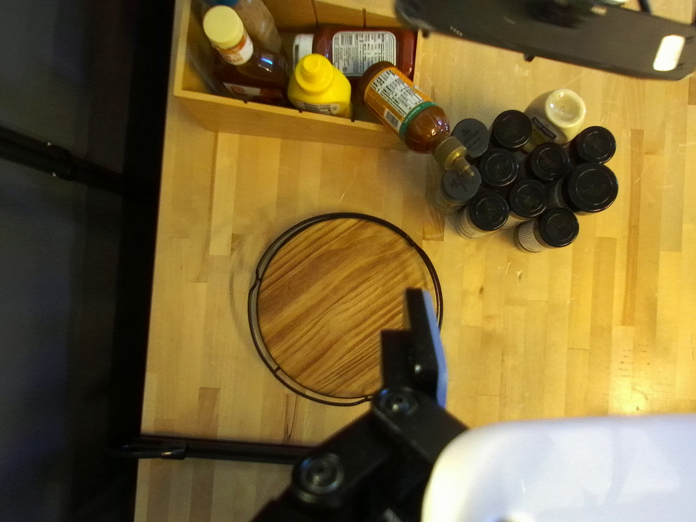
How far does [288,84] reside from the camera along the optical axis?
1.870 ft

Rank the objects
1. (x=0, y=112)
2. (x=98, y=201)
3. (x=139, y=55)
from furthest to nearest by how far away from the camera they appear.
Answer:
1. (x=139, y=55)
2. (x=98, y=201)
3. (x=0, y=112)

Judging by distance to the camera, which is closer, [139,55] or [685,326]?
[685,326]

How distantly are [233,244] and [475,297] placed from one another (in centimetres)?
32.8

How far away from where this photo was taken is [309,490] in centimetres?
9.2

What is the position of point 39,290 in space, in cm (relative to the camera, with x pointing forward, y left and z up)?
(69.3, 41.4, -4.0)

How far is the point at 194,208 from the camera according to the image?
2.255 feet

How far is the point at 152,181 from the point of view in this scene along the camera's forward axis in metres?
0.959

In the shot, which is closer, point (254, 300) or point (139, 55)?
point (254, 300)

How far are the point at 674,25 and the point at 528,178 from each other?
1.005 ft

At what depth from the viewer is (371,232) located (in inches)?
25.55

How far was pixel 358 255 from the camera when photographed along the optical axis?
0.648 m

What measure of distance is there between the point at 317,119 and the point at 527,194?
25.4 cm

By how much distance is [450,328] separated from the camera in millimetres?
663

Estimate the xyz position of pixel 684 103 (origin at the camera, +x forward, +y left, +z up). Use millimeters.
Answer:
(660, -444, 209)

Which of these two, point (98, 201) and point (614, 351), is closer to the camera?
point (614, 351)

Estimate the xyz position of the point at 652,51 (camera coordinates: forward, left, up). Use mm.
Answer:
(285, -173, 119)

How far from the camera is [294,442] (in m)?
0.666

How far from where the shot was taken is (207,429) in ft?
2.208

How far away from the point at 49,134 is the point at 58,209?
10.3 cm

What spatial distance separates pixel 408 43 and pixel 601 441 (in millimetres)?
621

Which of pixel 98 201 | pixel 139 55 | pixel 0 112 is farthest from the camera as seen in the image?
pixel 139 55

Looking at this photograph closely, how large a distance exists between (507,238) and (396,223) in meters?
0.148
